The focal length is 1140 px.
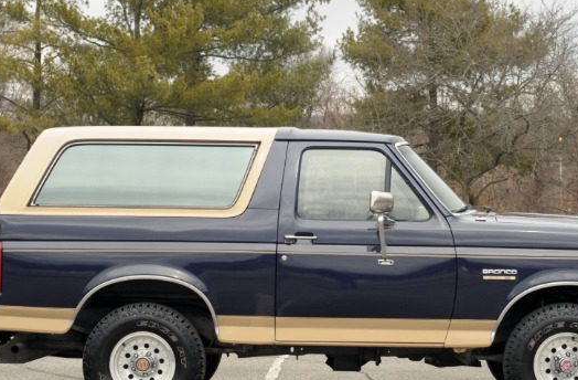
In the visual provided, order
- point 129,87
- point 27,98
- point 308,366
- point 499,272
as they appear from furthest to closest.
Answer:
point 27,98 > point 129,87 > point 308,366 > point 499,272

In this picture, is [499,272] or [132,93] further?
[132,93]

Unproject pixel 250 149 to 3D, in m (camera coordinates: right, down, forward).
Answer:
(-0.28, -0.30, 8.39)

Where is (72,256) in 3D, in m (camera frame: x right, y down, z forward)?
(-1.53, 0.47, 8.08)

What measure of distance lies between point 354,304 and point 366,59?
31.4 m

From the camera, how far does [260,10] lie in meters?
38.1

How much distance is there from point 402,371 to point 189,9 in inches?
948

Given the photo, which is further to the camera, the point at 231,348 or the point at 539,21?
the point at 539,21

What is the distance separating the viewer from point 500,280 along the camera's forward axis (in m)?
7.96

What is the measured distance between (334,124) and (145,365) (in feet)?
133

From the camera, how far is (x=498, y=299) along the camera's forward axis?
7959 millimetres

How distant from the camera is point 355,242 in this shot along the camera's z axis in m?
8.03

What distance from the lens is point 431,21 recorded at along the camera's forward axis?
37637mm

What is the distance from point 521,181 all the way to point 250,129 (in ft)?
109

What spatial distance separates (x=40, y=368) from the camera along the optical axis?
1092 cm

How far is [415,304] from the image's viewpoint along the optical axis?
7956mm

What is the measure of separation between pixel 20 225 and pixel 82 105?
2640 centimetres

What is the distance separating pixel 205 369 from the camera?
27.8 ft

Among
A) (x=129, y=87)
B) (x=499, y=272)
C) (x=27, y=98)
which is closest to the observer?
(x=499, y=272)

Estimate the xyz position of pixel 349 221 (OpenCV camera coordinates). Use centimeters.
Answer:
(43, 23, 814)

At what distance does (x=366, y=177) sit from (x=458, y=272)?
962 mm

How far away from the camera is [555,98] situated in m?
36.2

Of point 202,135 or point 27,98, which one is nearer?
point 202,135
